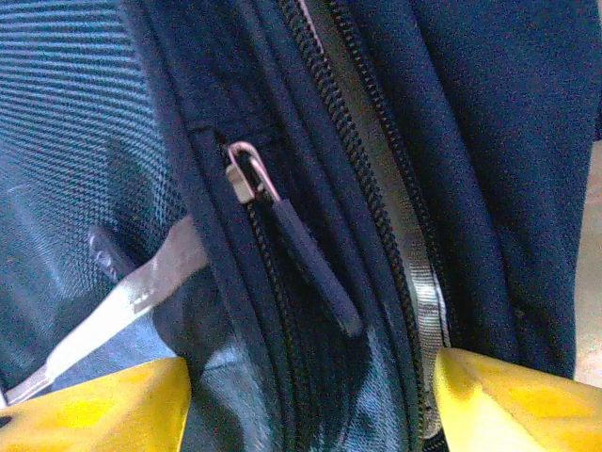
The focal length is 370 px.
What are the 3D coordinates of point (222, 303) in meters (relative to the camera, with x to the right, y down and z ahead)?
(-0.017, 0.017, 0.079)

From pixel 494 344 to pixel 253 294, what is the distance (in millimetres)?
66

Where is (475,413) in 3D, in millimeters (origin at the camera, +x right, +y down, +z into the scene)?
(34, 37, 71)

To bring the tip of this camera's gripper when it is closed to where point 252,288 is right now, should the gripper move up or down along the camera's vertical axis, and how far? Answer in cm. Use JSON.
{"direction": "up", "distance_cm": 2.4}

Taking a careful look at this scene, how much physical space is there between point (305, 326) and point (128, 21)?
0.242 feet

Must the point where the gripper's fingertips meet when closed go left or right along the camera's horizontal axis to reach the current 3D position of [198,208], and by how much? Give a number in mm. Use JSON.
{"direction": "left", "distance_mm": 22}

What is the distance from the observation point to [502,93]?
8.8cm

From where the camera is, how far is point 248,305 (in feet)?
0.244

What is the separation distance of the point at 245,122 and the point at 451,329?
7.5cm

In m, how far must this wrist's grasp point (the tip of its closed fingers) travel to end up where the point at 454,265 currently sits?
0.046

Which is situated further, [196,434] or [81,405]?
[196,434]

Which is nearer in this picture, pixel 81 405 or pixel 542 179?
pixel 81 405

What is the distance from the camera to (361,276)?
0.276 ft

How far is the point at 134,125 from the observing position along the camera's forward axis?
81mm

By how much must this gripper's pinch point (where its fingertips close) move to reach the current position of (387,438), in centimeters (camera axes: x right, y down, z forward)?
(2.0, 1.8, 0.0)

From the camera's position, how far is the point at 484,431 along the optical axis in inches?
2.67

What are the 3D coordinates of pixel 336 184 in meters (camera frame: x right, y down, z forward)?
(0.007, -0.010, 0.083)

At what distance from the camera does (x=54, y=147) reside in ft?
0.330

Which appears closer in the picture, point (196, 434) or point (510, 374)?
point (510, 374)

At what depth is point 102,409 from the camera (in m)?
0.069

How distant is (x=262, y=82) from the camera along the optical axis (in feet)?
0.268

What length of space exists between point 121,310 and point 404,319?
75 mm

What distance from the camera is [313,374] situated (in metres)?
0.086

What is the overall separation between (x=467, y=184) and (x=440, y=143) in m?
0.012

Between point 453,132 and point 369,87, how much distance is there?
2.3 cm
